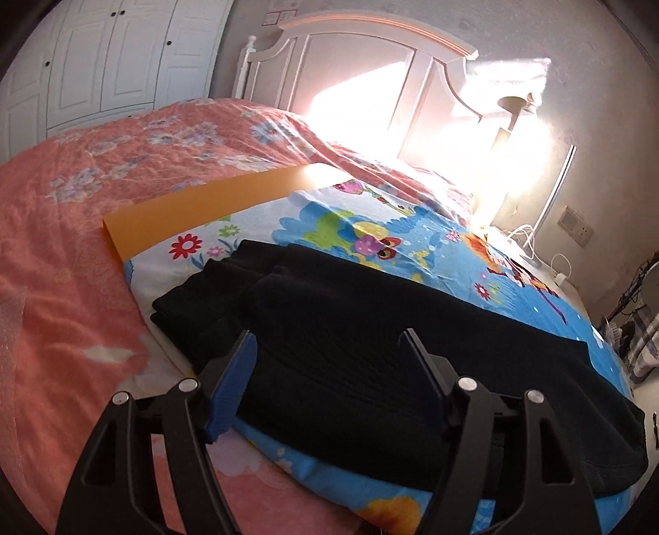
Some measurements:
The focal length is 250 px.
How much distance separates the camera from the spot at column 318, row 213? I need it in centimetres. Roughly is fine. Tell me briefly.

Estimated at 41 cm.

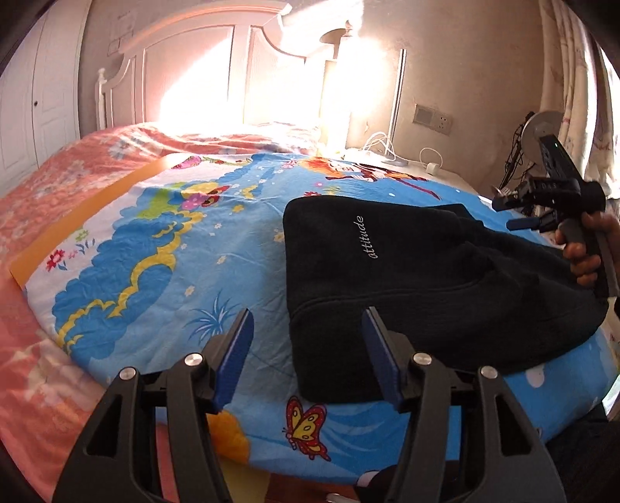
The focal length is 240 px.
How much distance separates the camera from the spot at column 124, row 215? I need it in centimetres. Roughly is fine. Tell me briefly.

Estimated at 30 cm.

